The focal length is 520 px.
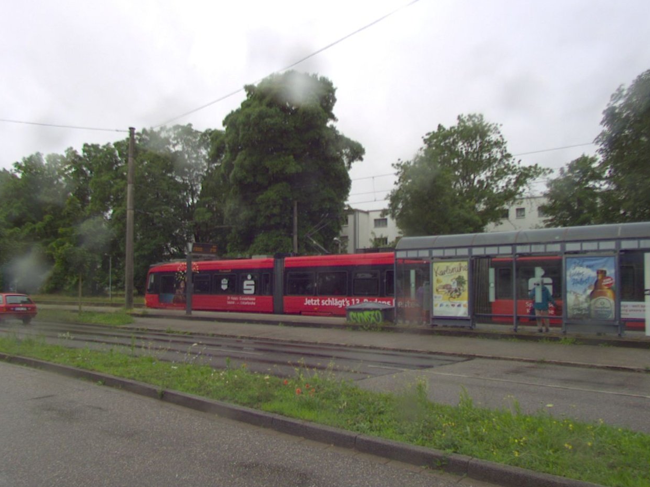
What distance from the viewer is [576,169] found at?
186ft

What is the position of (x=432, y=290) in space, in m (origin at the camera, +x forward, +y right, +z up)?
(17.50, 3.47, -1.50)

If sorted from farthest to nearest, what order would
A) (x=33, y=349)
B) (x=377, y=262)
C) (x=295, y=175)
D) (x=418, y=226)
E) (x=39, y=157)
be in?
(x=39, y=157)
(x=418, y=226)
(x=295, y=175)
(x=377, y=262)
(x=33, y=349)

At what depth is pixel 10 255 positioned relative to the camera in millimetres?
30327

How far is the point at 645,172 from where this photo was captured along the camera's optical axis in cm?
4389

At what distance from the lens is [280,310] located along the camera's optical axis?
2851 centimetres

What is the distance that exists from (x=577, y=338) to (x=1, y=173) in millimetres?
80423

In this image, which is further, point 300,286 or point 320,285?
point 300,286

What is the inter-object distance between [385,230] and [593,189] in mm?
30761

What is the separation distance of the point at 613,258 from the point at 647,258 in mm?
716

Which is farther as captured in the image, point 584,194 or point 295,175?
point 584,194

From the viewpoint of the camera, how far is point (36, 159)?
6714 centimetres

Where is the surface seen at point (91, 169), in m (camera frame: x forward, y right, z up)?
(60.69, -27.86, 8.56)

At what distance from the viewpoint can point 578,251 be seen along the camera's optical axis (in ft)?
49.8

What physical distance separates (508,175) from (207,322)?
50.6 meters

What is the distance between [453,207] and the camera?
4882cm

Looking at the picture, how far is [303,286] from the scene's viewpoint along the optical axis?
99.8 feet

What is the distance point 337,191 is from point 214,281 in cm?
2096

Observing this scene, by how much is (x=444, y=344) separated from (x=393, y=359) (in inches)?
136

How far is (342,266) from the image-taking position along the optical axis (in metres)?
26.3

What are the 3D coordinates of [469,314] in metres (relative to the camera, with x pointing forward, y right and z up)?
(16.72, 4.47, -2.16)

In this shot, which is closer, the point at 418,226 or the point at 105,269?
the point at 418,226

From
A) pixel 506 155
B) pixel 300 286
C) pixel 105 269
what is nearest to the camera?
pixel 300 286
